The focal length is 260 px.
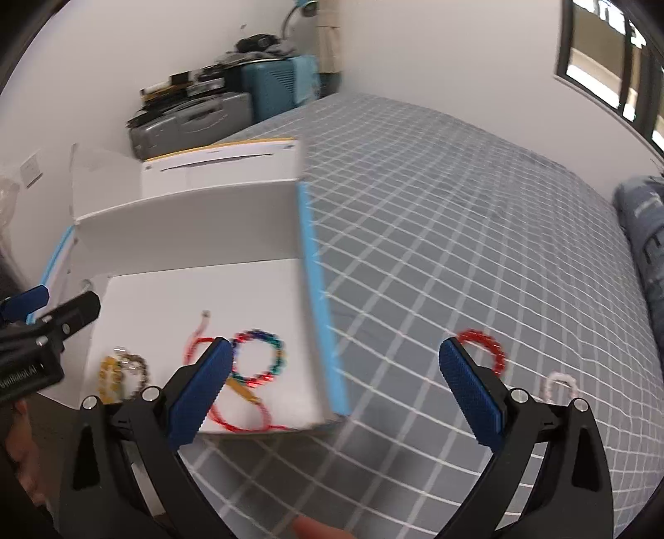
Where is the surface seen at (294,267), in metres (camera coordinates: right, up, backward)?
(-0.058, 0.004, -0.335)

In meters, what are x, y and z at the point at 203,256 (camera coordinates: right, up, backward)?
(-0.180, 0.019, -0.310)

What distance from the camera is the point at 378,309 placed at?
0.994 ft

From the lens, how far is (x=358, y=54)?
2.933 feet

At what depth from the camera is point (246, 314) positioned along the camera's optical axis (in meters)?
0.281

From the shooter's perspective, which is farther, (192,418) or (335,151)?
(335,151)

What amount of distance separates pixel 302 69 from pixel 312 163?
2.197ft

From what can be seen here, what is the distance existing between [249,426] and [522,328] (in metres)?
0.368

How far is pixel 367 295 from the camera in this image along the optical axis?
1.037 ft

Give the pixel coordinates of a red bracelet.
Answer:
(483,350)

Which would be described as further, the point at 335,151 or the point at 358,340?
the point at 335,151

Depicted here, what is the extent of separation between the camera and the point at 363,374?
0.248 m

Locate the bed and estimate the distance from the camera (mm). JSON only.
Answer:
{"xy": [457, 207], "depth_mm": 501}

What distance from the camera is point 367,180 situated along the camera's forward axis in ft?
1.779

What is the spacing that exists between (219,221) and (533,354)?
1.458 feet

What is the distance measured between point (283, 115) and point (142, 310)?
2.867 ft

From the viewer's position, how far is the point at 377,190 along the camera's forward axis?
1.686ft

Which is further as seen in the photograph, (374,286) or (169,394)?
(374,286)

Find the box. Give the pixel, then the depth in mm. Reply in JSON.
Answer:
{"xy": [319, 315], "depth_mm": 160}

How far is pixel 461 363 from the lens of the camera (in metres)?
0.087
